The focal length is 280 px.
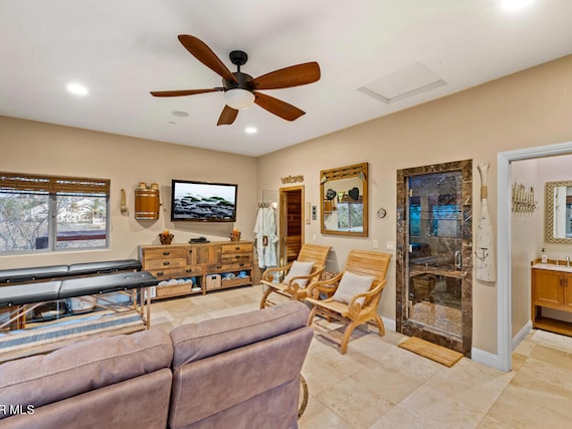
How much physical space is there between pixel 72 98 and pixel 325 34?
10.2 feet

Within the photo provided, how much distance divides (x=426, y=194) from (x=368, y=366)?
2132 millimetres

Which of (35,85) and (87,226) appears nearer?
(35,85)

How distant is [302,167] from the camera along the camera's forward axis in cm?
522

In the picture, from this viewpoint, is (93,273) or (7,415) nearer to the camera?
(7,415)

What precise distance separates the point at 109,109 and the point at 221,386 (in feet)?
12.3

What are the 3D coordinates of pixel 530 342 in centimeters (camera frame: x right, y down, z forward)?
(296, 155, 341)

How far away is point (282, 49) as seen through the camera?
2373 millimetres

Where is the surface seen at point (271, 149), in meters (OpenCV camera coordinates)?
(-0.30, -1.37, 5.78)

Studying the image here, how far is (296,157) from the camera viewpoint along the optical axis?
17.6 ft

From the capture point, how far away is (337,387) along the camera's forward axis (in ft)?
8.17

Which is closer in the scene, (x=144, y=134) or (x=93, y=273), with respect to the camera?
(x=93, y=273)

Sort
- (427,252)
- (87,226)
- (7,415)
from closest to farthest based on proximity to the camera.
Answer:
(7,415), (427,252), (87,226)

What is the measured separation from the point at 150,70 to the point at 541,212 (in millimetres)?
5450

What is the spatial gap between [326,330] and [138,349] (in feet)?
9.46

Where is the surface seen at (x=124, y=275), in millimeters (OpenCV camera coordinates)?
(-2119, 801, 3574)

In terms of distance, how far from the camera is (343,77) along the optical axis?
283 cm

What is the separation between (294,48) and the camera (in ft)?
7.75

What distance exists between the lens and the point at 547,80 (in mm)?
2563

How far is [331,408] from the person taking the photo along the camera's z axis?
7.29 ft

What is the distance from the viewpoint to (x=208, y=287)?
5.32 meters

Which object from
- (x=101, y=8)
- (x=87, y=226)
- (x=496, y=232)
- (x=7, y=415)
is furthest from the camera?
(x=87, y=226)

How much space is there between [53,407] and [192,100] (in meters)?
3.18
